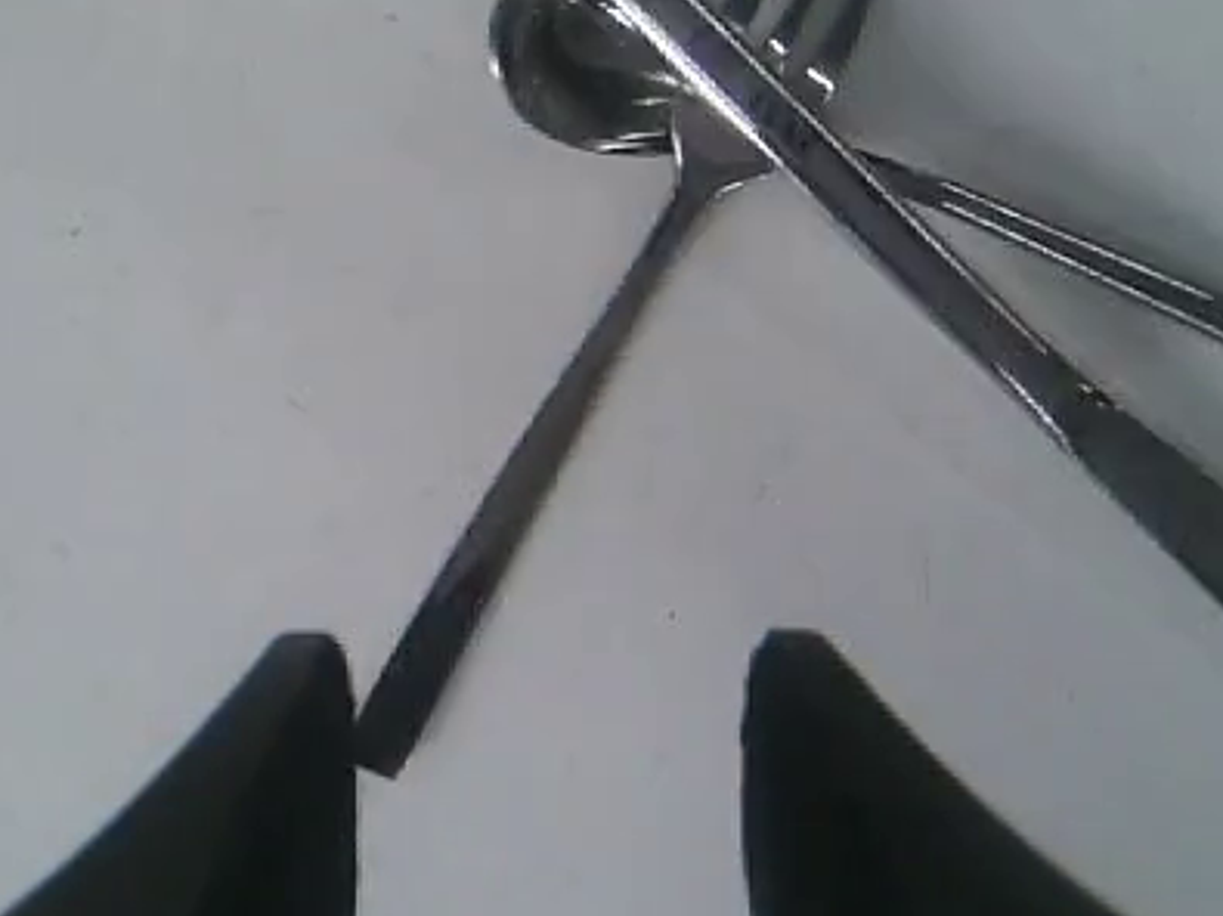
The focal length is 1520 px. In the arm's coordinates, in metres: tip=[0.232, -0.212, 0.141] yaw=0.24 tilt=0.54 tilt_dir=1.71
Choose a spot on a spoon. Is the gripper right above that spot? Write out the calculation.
Spoon: pixel (558, 51)
Going straight down, the gripper lands at: (489, 674)
Offset right in the picture ≈ 0.010 m
Offset up in the picture ≈ 0.100 m
Picture right, in the arm's axes = (cos(yaw), sin(yaw)) = (cos(0.24), sin(0.24)) = (0.971, 0.238)
Picture up, in the arm's axes = (-sin(yaw), cos(yaw)) = (-0.238, 0.971)
Move = offset right × picture right + offset up × picture up = 0.010 × (0.971, 0.238) + 0.100 × (-0.238, 0.971) = (-0.014, 0.099) m
Target = tip + move = (0.232, -0.212) + (-0.014, 0.099) = (0.218, -0.113) m
Length of the move = √((-0.014)² + 0.099²) = 0.100 m
Lined up (within 0.02 m)? 0.100 ≥ 0.02, so no
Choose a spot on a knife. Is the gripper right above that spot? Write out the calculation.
Knife: pixel (995, 329)
Going straight down, the gripper lands at: (489, 674)
Offset right in the picture ≈ 0.083 m
Offset up in the picture ≈ 0.057 m
Picture right, in the arm's axes = (cos(yaw), sin(yaw)) = (cos(0.24), sin(0.24)) = (0.971, 0.238)
Picture up, in the arm's axes = (-sin(yaw), cos(yaw)) = (-0.238, 0.971)
Move = offset right × picture right + offset up × picture up = 0.083 × (0.971, 0.238) + 0.057 × (-0.238, 0.971) = (0.067, 0.075) m
Target = tip + move = (0.232, -0.212) + (0.067, 0.075) = (0.299, -0.137) m
Length of the move = √(0.067² + 0.075²) = 0.101 m
Lined up (within 0.02 m)? 0.101 ≥ 0.02, so no
